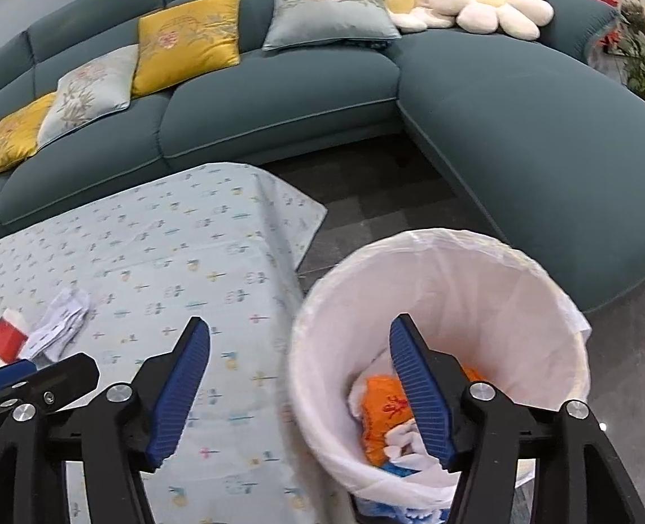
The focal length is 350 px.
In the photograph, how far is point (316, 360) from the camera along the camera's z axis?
0.940ft

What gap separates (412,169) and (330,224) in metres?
0.369

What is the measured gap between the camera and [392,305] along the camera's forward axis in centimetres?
38.3

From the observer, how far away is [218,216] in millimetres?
439

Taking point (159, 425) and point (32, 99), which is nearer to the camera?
point (159, 425)

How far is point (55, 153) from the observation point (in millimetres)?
855

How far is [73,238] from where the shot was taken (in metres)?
0.464

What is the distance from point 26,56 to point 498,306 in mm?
1953

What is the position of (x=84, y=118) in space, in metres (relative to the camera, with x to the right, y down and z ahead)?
(-0.789, -0.467, 0.895)

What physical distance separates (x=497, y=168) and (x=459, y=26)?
904 millimetres

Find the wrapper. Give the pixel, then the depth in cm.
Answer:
(5, 337), 29.6 cm

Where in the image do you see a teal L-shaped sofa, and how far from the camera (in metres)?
(523, 128), 0.547 metres

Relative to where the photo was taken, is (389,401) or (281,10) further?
(281,10)

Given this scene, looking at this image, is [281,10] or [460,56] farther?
[281,10]

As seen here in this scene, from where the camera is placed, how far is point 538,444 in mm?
71

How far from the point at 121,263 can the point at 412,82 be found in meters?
0.795

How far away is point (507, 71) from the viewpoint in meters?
0.709

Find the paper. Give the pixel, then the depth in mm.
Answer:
(61,324), 330 mm

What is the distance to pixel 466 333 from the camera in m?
0.402

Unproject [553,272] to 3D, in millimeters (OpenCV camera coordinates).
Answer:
(337, 21, 431)
